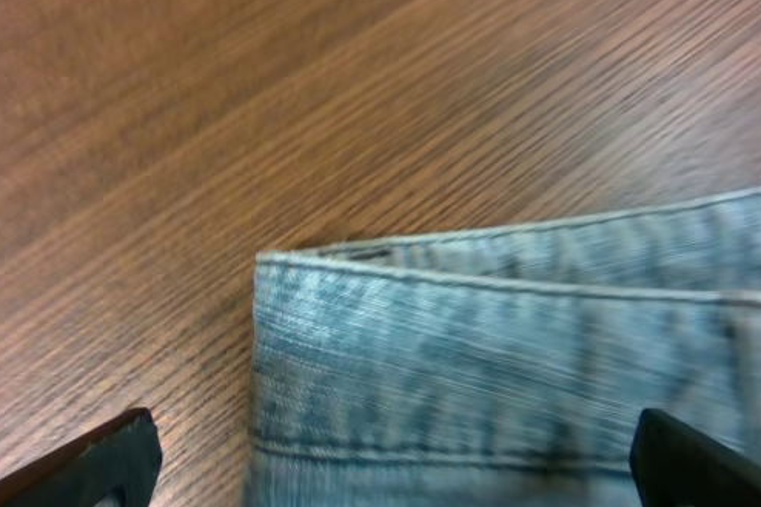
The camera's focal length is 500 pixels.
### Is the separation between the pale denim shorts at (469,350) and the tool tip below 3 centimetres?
no

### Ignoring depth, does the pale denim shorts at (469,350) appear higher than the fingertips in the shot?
yes

